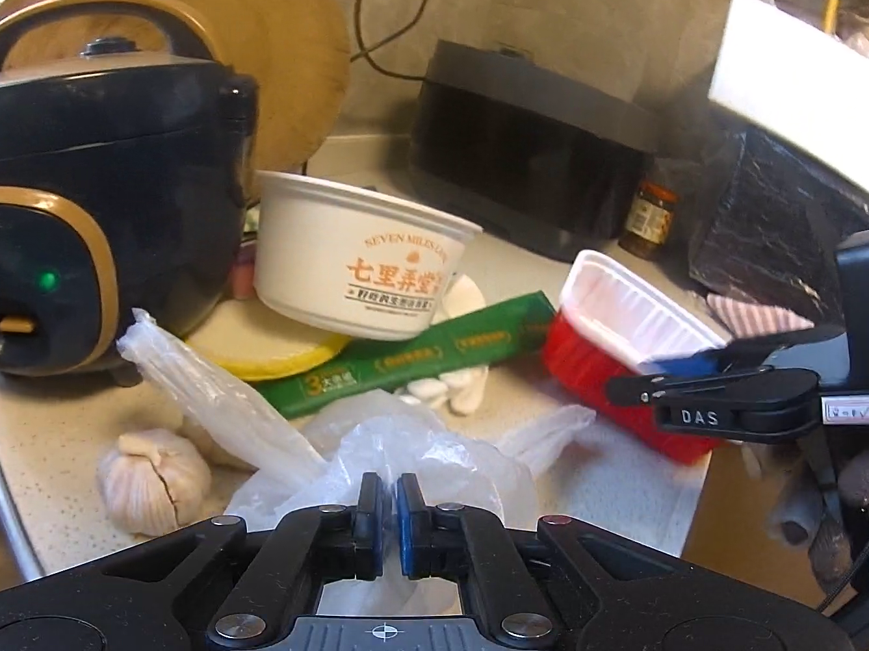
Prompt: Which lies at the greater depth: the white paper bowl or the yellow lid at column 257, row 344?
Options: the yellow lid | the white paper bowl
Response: the yellow lid

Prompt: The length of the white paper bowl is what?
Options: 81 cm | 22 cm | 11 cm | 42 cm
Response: 11 cm

